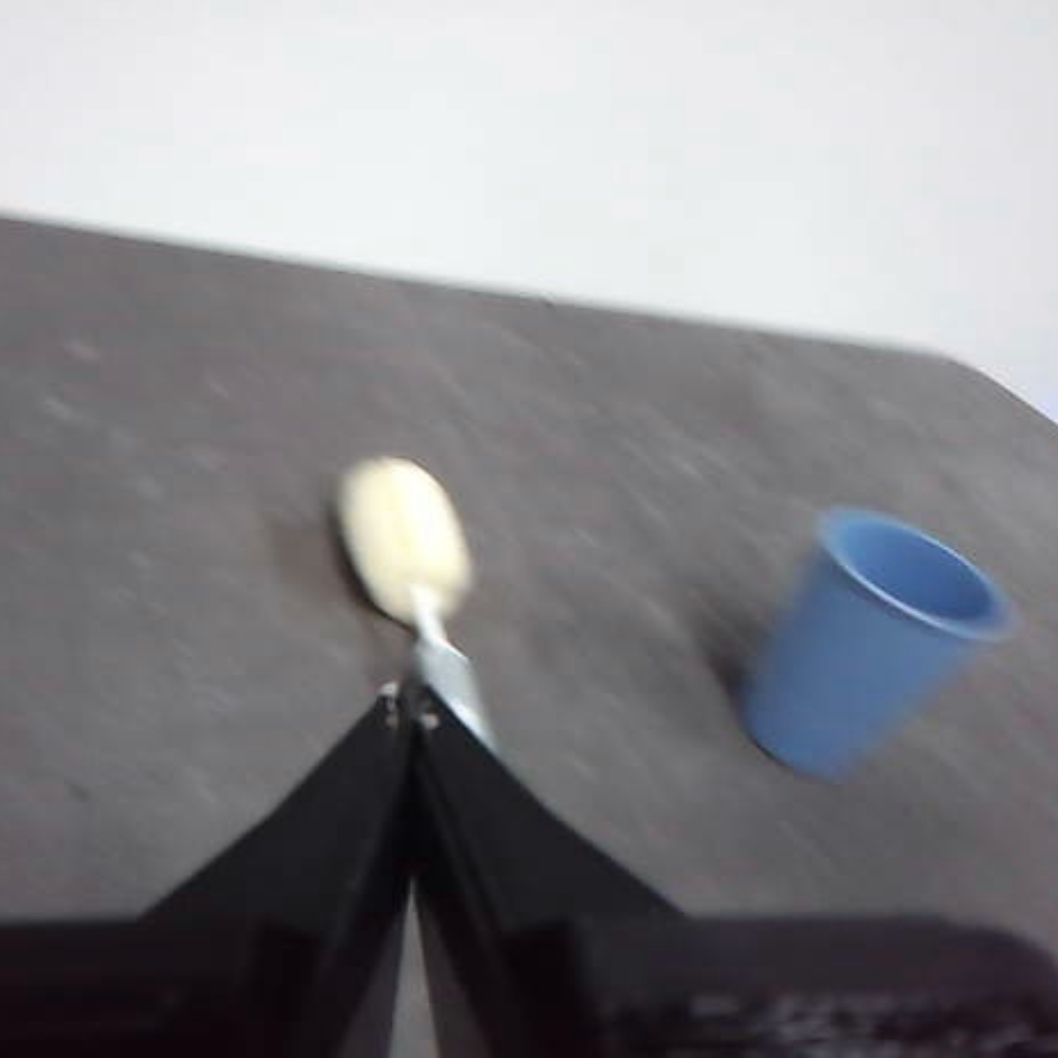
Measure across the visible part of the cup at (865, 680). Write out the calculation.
Actual size ≈ 12.4 cm
Endpoints: (821, 776), (932, 538)
Apparent size = sqrt((932 - 821)^2 + (776 - 538)^2) = 263 px
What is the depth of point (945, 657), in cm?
43.6
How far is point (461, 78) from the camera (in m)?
0.780
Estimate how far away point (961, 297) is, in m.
1.071
